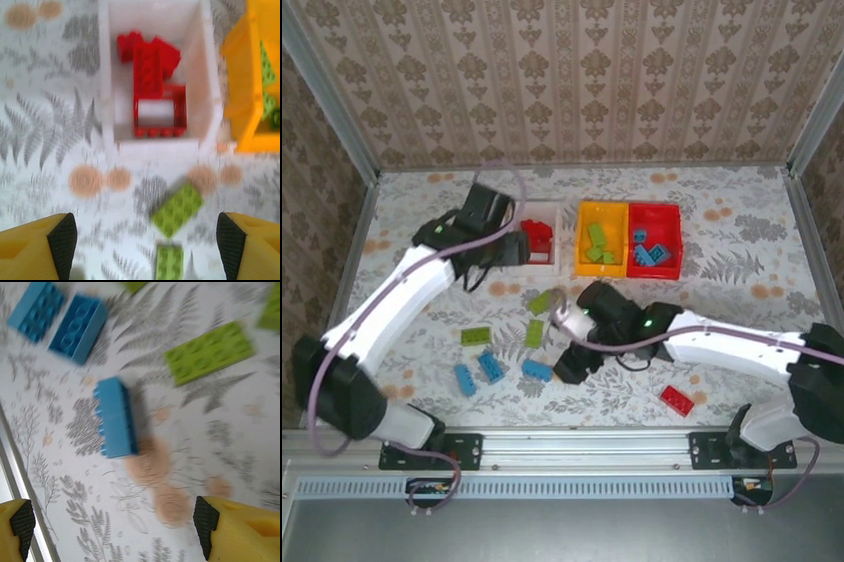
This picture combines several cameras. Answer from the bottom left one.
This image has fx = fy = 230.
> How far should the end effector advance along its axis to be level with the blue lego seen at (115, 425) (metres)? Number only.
0.088
